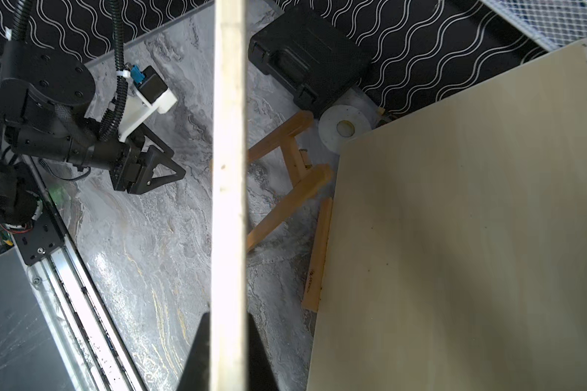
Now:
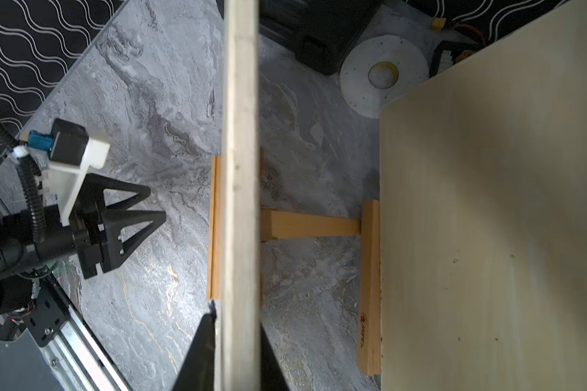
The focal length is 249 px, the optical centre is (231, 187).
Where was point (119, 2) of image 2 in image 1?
[168, 19]
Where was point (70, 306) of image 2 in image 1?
[66, 236]
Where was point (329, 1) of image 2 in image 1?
[322, 72]
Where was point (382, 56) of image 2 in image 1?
[346, 117]
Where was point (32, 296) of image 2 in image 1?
[33, 217]
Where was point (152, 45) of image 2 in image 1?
[191, 57]
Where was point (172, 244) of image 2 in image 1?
[174, 203]
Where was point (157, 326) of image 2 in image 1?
[147, 265]
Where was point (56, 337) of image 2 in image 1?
[43, 260]
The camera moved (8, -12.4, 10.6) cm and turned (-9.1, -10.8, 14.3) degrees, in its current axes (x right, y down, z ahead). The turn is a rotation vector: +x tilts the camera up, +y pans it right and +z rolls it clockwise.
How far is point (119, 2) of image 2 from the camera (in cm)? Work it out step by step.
Match in image 1: (168, 19)
Lens distortion: small, but non-square pixels can throw off triangulation
Depth ~ 50.8 cm
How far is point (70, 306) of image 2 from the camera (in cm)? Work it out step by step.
Match in image 1: (66, 236)
Lens distortion: small, but non-square pixels can throw off triangulation
Depth ~ 42.9 cm
